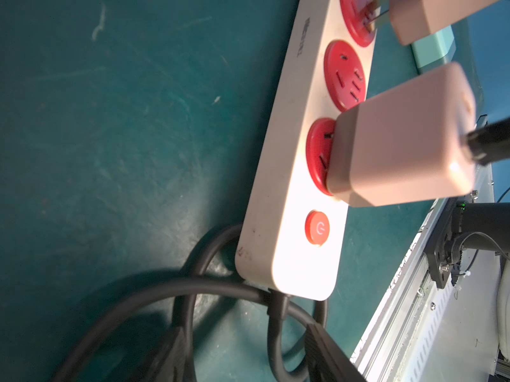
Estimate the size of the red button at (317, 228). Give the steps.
Physical size: about 1.5 cm
Edge pixels: (317, 211), (317, 244)
Size in pixels = 244 - 211 = 33 px
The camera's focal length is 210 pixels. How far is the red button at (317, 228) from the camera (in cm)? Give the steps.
Depth = focal length * physical size / size in pixels = 210 * 1.5 / 33 = 9.5 cm
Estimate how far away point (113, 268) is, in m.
0.09
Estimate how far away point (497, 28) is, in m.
0.35
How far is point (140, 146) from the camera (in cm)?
8.9
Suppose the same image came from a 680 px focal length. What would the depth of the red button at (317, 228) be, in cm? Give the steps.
Depth = focal length * physical size / size in pixels = 680 * 1.5 / 33 = 30.9 cm
